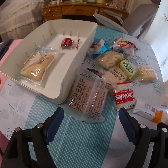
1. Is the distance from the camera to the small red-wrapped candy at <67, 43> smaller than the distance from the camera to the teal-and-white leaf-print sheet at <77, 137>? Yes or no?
no
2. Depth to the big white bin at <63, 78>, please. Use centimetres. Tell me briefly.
The camera is separated from the big white bin at <63, 78> by 14.4 cm.
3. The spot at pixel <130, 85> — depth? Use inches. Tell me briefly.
Relative to the camera, the spot at pixel <130, 85> sits at a depth of 8.6 in.
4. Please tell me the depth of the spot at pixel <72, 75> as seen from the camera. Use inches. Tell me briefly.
The spot at pixel <72, 75> lies at roughly 7.7 in from the camera.
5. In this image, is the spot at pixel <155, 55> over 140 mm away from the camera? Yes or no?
yes
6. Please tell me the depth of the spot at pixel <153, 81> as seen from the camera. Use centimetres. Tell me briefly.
The spot at pixel <153, 81> sits 25.2 cm from the camera.
